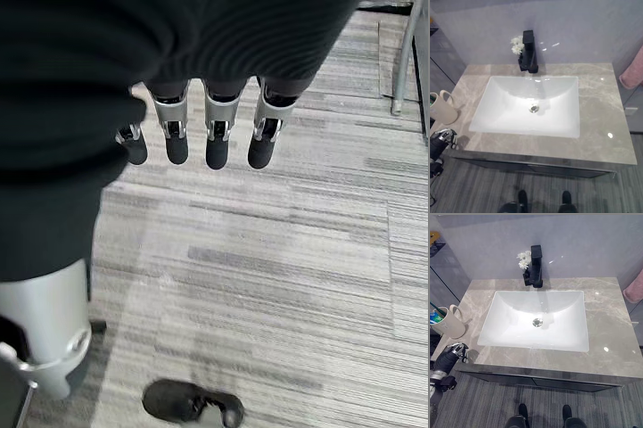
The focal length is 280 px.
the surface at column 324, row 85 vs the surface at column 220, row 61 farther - the surface at column 324, row 85
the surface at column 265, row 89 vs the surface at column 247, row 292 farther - the surface at column 247, row 292
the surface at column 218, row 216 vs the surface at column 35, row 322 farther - the surface at column 218, row 216
